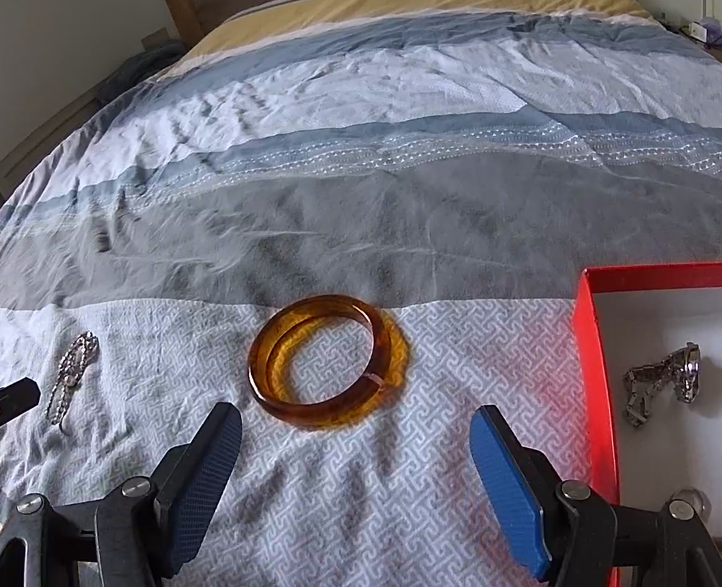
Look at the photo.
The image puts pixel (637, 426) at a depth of 133 mm.
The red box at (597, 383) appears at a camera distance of 127 mm.
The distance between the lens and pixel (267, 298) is 235 mm.
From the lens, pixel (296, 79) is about 586 mm away.
